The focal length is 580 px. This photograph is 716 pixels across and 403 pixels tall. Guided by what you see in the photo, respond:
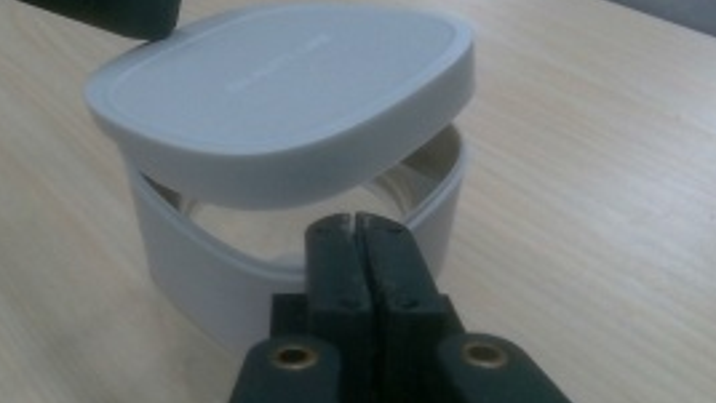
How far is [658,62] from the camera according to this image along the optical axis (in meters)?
0.399

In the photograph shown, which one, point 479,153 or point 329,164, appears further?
point 479,153

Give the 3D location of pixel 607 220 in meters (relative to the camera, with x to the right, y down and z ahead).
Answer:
(0.116, 0.009, 0.284)

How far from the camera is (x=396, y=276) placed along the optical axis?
0.085 meters

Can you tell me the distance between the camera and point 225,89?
0.124 m

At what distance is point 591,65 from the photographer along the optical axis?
15.45 inches

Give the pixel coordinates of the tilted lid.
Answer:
(289,94)

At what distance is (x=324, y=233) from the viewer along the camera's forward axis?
4.03 inches

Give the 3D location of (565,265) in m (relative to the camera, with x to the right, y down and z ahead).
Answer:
(0.089, 0.028, 0.261)

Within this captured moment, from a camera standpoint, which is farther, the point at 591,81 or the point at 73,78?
the point at 591,81

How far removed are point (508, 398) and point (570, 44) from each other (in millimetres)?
392

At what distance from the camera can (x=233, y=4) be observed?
1.397 feet

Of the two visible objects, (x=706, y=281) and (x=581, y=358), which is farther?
(x=706, y=281)

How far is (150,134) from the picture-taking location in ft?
0.392

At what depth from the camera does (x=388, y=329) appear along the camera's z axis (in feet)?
0.249

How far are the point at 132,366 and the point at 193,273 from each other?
0.112 m

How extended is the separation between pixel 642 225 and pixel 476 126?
9.8cm

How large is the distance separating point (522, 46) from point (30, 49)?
0.326 m
